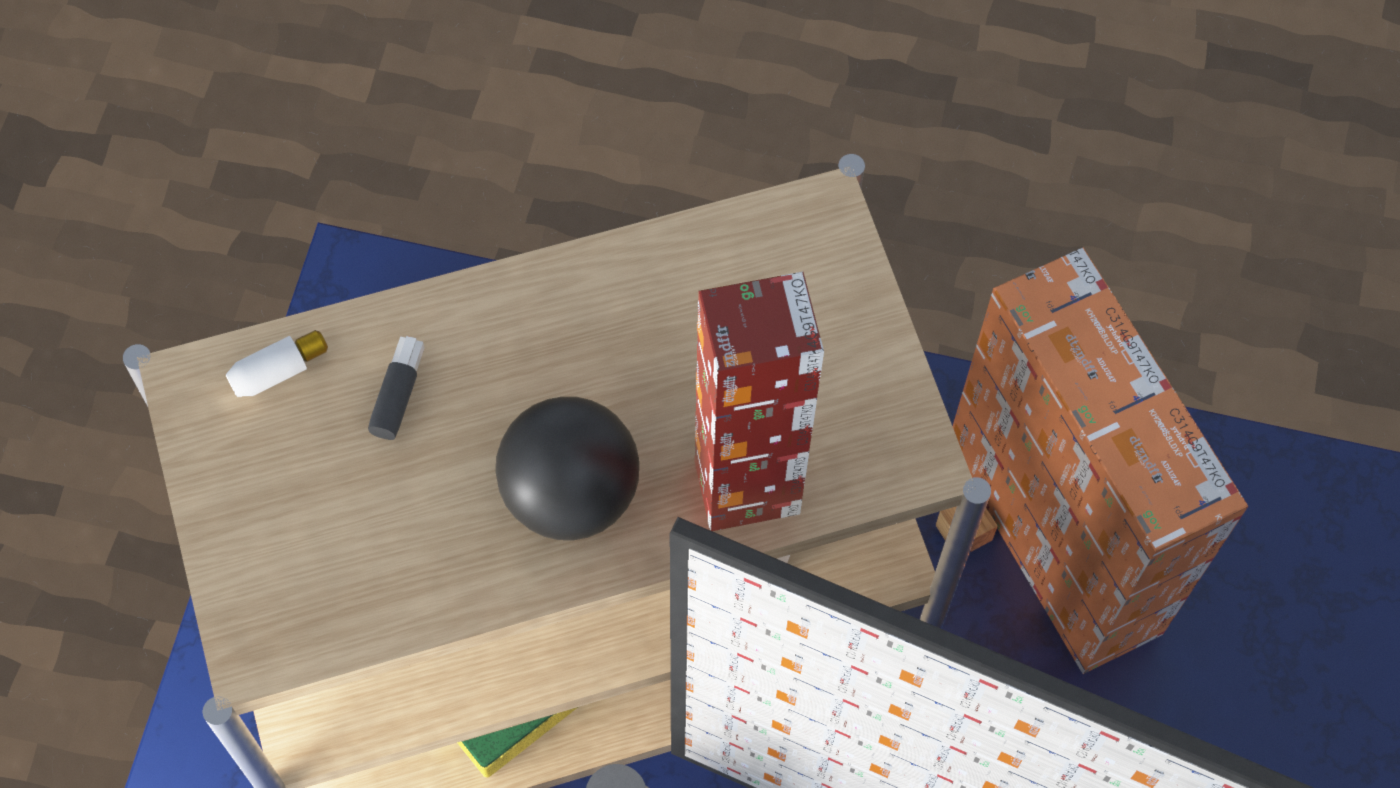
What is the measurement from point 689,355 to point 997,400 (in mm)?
264

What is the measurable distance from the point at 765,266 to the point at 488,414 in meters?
0.158

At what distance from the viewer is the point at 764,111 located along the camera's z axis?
2533 millimetres

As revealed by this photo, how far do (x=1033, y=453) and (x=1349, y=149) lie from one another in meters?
1.412

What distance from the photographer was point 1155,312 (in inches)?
95.84

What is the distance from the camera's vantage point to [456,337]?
3.565 feet

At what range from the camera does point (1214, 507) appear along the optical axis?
115.3 cm

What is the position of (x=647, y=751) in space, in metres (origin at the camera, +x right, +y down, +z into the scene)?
(-0.031, 0.212, 1.310)

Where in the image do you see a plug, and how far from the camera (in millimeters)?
(275, 363), 1061 millimeters

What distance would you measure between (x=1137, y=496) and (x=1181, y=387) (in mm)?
1278

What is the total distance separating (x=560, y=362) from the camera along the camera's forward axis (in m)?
1.082

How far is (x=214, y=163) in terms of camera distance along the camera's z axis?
2.497m

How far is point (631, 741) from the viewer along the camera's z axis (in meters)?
1.312

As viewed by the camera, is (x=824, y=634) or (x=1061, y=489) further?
(x=1061, y=489)

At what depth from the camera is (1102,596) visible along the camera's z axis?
1.251 m

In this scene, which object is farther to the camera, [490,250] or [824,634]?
[490,250]

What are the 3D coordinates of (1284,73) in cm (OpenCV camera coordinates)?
(67.8, -37.2, 256.1)

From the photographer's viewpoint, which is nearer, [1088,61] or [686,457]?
[686,457]
